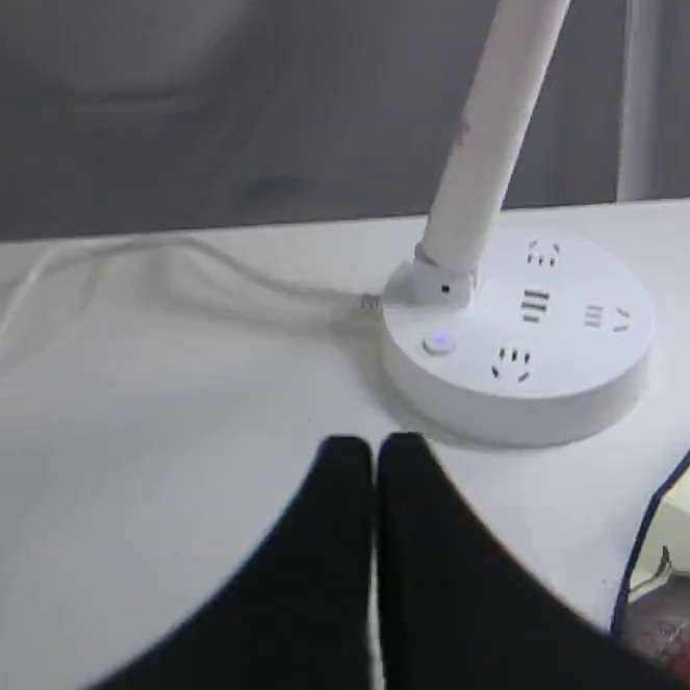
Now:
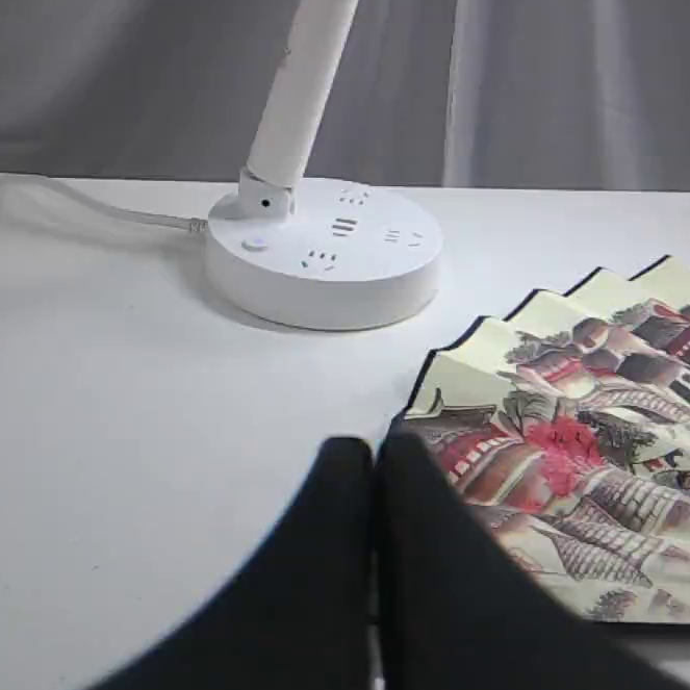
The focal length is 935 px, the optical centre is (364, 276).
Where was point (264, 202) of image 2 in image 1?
[444, 288]
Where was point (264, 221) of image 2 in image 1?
[445, 308]
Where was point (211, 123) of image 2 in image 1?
[367, 69]
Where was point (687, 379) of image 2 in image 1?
out of view
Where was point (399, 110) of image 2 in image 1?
[572, 40]
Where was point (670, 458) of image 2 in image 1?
out of view
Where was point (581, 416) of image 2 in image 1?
out of view
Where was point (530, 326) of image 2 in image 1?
out of view
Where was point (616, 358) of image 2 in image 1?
out of view
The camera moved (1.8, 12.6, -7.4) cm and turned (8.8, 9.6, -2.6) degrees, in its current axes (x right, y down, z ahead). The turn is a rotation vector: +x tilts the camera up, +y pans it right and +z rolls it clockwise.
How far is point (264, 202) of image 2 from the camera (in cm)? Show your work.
Same point in image 1: (444, 288)
Lens distortion: small
Corrected for the turn = (444, 288) rotated by (-8.8, -9.6, 2.6) degrees = (283, 433)
Shift in y = 433 − 202 = 231 px
Pixels from centre = 433 − 276 = 157 px
Depth = (focal length × move down − pixels from centre × move ahead) ÷ shift = (935 × 12.6 − 157 × (-7.4)) ÷ 231 = (11781 − (-1161.8)) ÷ 231 = 12942.8 ÷ 231 = 56.0 cm
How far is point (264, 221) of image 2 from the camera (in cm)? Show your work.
Same point in image 1: (445, 308)
Lens distortion: small
Corrected for the turn = (445, 308) rotated by (-8.8, -9.6, 2.6) degrees = (283, 454)
Shift in y = 454 − 221 = 233 px
Pixels from centre = 454 − 276 = 178 px
Depth = (focal length × move down − pixels from centre × move ahead) ÷ shift = (935 × 12.6 − 178 × (-7.4)) ÷ 233 = (11781 − (-1317.2)) ÷ 233 = 13098.2 ÷ 233 = 56.2 cm
